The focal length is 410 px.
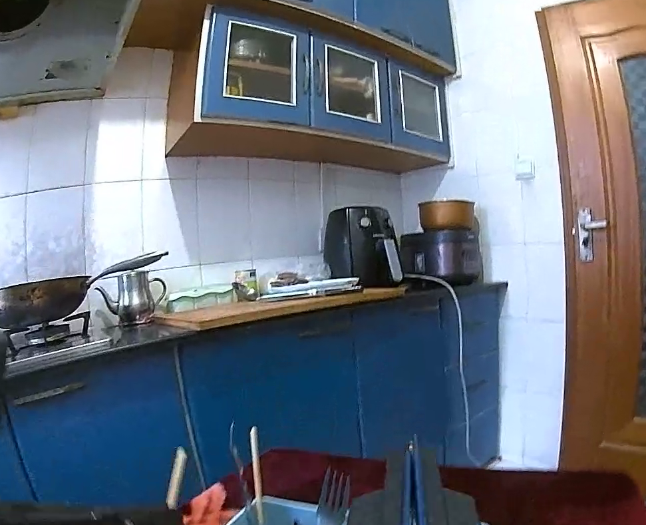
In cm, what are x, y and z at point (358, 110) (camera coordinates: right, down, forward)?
(10.1, -53.7, 136.6)

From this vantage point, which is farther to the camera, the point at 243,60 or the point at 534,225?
the point at 534,225

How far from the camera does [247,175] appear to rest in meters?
1.46

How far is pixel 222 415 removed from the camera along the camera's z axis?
82.1 centimetres

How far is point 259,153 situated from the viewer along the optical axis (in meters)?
1.43

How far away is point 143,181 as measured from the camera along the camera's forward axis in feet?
4.05

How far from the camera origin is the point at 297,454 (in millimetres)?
584

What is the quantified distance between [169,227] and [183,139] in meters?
0.29

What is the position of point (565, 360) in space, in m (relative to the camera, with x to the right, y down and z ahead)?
(0.860, 0.323, 1.237)

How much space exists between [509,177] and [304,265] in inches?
34.19

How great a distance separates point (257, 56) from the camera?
1.16m

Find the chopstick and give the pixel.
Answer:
(174, 486)

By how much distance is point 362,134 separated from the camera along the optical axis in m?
1.37

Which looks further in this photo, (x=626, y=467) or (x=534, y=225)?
(x=534, y=225)

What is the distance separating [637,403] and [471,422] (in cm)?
63.2

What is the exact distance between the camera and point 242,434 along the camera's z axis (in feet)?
2.76

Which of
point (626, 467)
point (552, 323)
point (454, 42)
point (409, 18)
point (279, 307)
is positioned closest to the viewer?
point (279, 307)

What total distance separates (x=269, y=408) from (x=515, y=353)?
3.483 ft

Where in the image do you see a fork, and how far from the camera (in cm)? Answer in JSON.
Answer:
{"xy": [334, 496], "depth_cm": 26.5}
